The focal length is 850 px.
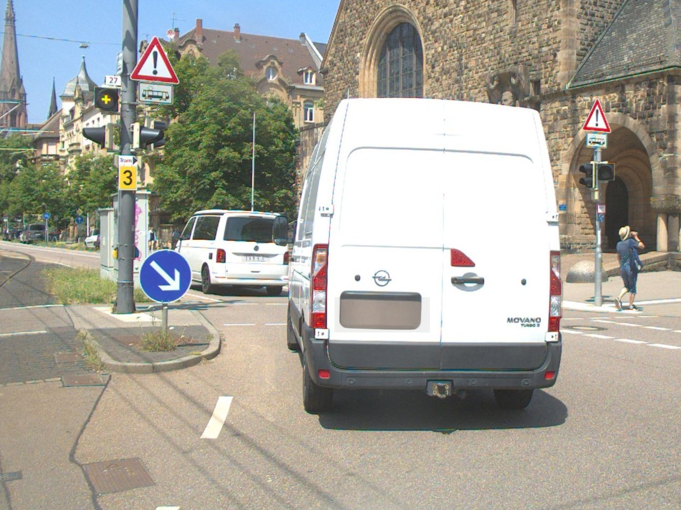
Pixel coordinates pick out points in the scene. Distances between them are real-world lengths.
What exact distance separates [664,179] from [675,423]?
2416 centimetres

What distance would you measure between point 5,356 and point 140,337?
5.45ft

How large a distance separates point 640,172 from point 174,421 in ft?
107

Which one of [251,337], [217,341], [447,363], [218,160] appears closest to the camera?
[447,363]

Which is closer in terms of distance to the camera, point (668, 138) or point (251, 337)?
point (251, 337)

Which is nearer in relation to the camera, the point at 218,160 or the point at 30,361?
the point at 30,361

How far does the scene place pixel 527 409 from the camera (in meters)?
6.74

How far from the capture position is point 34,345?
10.9 metres

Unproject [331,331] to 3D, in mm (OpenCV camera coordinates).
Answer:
(-66, 532, 6246)

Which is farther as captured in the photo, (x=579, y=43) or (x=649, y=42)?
(x=579, y=43)

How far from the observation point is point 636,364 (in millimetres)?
10282

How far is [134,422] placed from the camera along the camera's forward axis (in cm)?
670

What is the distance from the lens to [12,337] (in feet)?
38.6

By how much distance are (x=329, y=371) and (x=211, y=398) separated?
6.32 ft

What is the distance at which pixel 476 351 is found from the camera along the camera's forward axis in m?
6.18

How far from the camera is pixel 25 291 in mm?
19599

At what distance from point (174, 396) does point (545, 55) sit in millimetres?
29984

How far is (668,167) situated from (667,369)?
21071 mm

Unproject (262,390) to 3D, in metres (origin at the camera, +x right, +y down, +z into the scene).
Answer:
(-0.73, 1.22, 8.16)

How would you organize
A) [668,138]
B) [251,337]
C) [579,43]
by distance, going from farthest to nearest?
[579,43], [668,138], [251,337]

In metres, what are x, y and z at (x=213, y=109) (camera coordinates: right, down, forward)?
(-7.95, -8.73, 54.01)

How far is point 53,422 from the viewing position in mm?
6763

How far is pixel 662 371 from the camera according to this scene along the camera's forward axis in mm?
9568
